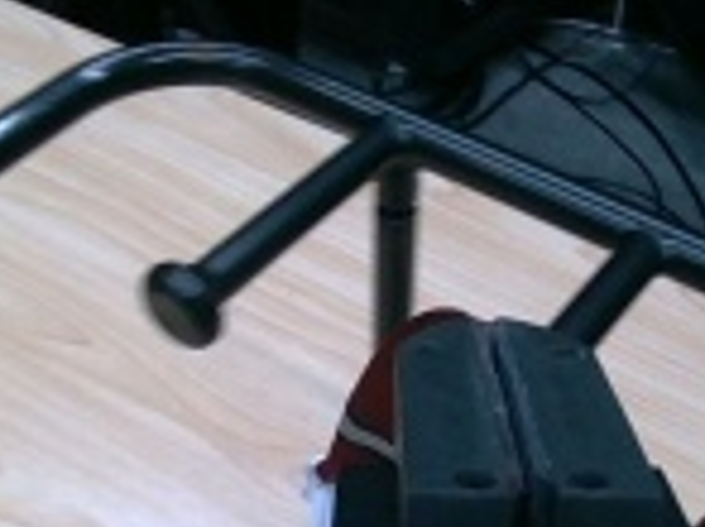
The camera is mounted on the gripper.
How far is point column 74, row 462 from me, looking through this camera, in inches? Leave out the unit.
13.9
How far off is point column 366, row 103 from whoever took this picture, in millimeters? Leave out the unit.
172
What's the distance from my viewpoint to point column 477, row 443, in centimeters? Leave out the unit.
8.5
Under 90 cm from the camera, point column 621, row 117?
Nope.
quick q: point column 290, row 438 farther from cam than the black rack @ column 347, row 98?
Yep.
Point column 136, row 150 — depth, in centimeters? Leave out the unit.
49.7
